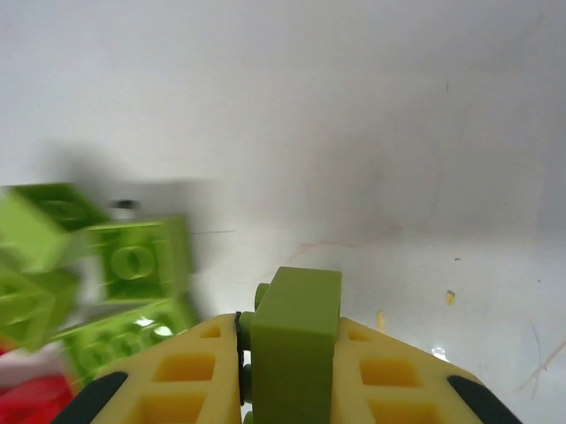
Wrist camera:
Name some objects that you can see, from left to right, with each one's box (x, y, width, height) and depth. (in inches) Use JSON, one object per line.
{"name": "red toy block", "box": [0, 376, 73, 48], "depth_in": 6.2}
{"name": "small black object", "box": [111, 200, 28, 10], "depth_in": 6.2}
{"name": "small yellow crumb", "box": [377, 311, 9, 23], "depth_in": 5.6}
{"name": "small yellow crumb", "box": [446, 291, 9, 15], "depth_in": 5.4}

